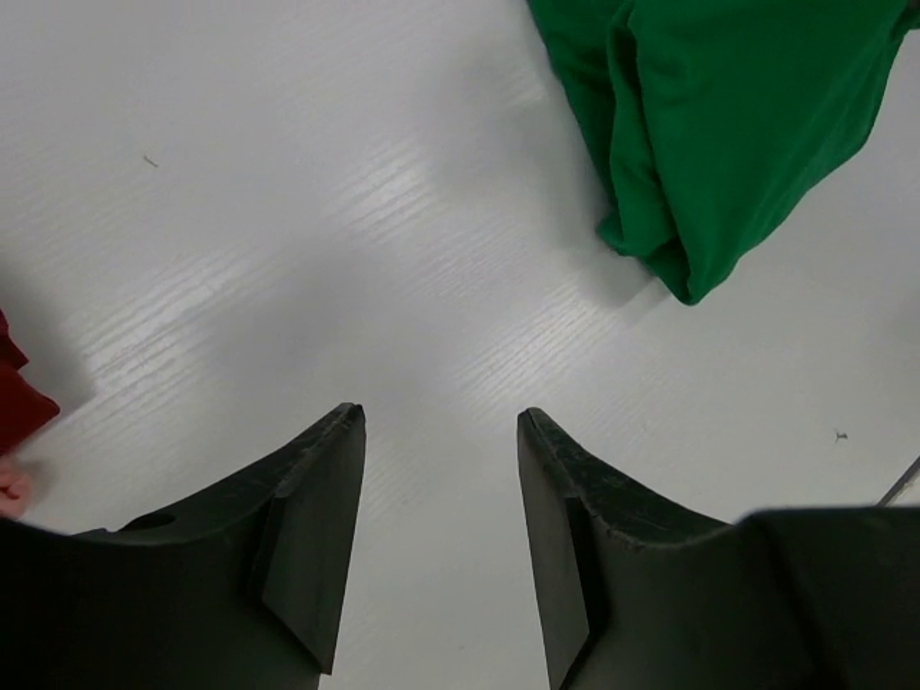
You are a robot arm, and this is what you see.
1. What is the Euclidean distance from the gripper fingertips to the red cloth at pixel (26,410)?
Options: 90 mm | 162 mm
162 mm
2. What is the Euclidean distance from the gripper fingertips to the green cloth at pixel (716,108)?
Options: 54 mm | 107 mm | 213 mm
213 mm
